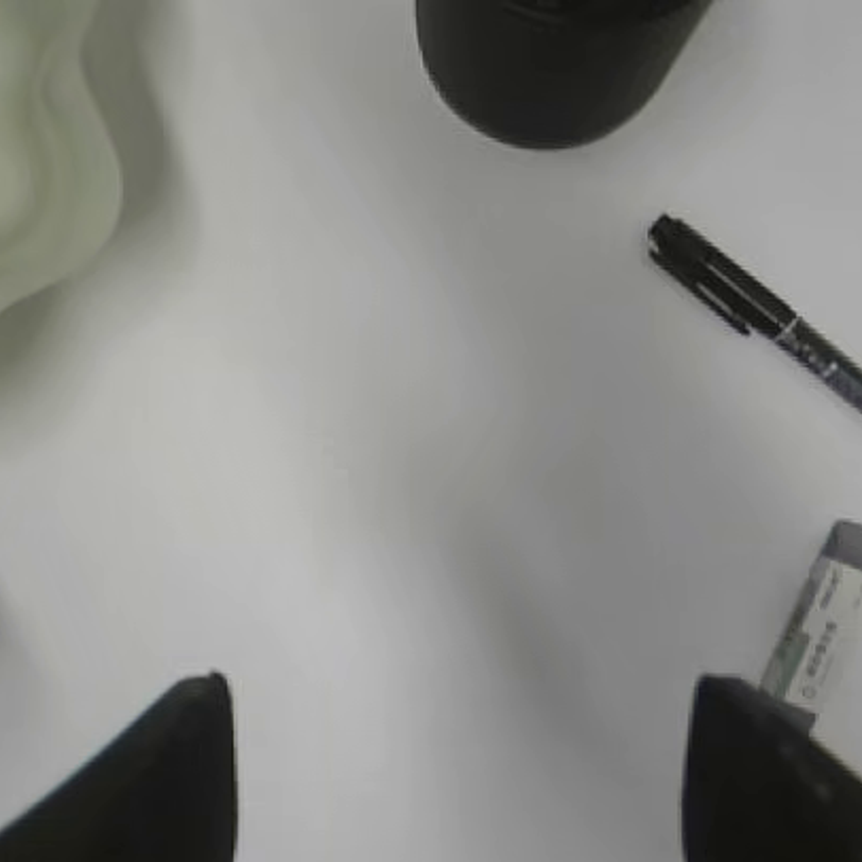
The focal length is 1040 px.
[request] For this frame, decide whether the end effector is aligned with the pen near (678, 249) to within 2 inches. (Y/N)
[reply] N.
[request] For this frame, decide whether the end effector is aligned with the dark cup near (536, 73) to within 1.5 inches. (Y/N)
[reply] N.
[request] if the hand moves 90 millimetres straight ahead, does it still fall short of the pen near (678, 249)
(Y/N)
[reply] Y.
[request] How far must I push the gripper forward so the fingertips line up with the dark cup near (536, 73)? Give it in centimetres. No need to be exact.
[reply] 17
